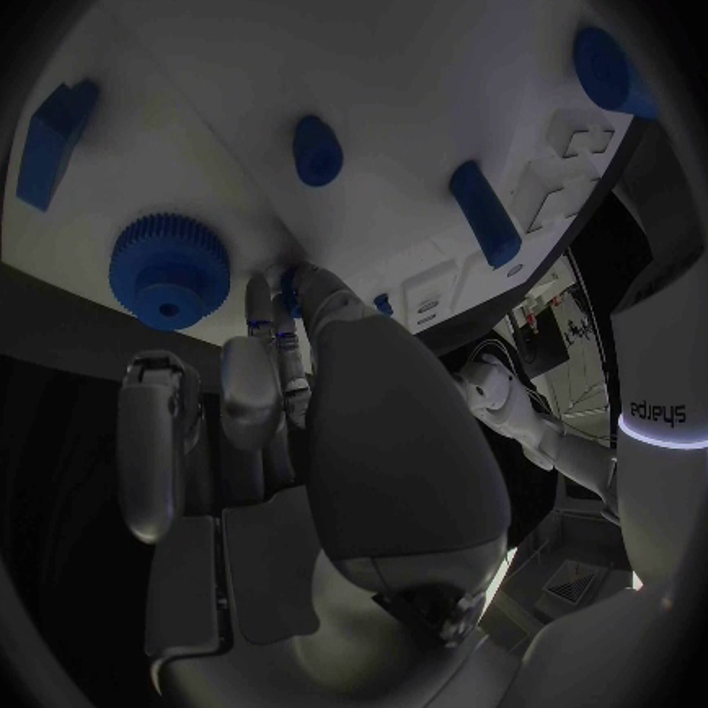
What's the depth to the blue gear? Maybe 68 mm.
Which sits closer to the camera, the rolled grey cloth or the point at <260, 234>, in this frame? I can't tell, because I don't see any rolled grey cloth.
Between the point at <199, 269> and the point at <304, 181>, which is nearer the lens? The point at <304, 181> is closest.
